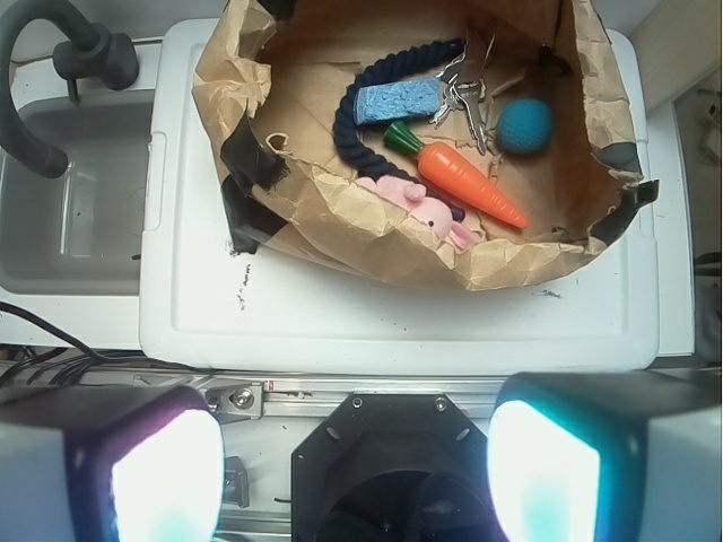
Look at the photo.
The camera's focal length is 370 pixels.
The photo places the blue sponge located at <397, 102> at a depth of 10.8 inches.
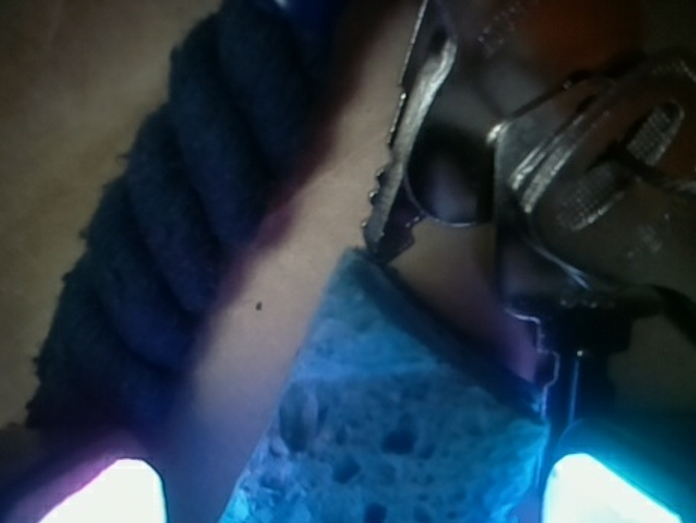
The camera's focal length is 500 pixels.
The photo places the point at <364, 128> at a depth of 2.7 inches.
